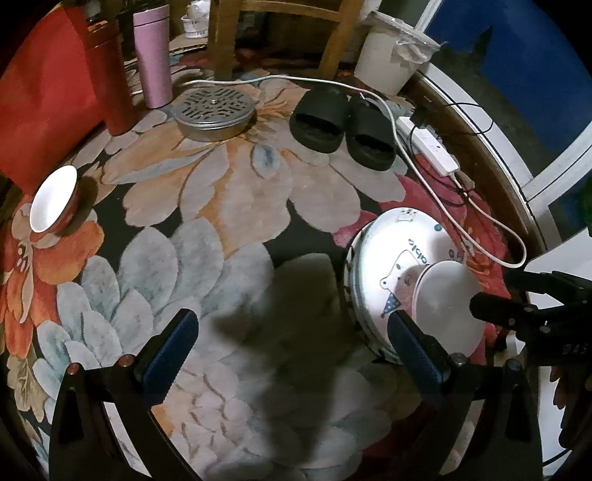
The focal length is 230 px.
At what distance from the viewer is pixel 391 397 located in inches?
8.52

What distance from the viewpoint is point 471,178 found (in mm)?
485

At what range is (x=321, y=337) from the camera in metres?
0.239

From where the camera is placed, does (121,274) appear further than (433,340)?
Yes

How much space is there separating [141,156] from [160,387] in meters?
0.348

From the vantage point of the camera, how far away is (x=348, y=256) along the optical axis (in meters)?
0.250

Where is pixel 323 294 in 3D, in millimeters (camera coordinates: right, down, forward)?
(33, 56, 260)

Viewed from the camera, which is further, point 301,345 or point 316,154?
point 316,154

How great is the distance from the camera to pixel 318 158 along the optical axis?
348mm

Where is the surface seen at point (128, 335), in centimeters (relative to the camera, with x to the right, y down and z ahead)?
(-18.6, 9.8, 18.9)

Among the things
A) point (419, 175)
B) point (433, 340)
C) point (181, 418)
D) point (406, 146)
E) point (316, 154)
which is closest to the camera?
point (433, 340)

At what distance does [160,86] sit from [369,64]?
0.561m

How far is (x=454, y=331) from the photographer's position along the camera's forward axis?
7.78 inches

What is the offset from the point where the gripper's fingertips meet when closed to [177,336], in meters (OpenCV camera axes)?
(-0.052, 0.005, -0.046)

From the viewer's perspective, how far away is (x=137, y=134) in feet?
0.967

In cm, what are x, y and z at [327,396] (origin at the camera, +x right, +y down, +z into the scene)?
(3.5, 16.5, 21.2)

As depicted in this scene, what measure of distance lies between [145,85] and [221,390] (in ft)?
1.626

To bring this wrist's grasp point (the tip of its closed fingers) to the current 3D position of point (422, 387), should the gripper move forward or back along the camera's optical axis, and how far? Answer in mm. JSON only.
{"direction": "back", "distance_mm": 63}

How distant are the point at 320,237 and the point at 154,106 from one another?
0.407 m

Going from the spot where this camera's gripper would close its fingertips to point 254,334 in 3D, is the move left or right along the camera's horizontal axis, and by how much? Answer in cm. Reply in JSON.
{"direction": "left", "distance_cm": 4.4}

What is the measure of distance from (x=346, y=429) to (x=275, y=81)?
2.141 feet

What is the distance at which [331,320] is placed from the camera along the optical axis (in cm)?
25.0

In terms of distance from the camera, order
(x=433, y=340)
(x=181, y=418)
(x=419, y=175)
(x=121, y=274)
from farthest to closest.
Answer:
(x=419, y=175) > (x=121, y=274) > (x=181, y=418) > (x=433, y=340)

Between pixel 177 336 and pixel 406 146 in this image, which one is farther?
pixel 406 146

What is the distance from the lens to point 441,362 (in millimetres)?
64

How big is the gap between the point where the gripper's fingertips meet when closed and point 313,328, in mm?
126

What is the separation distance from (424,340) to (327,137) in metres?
0.361
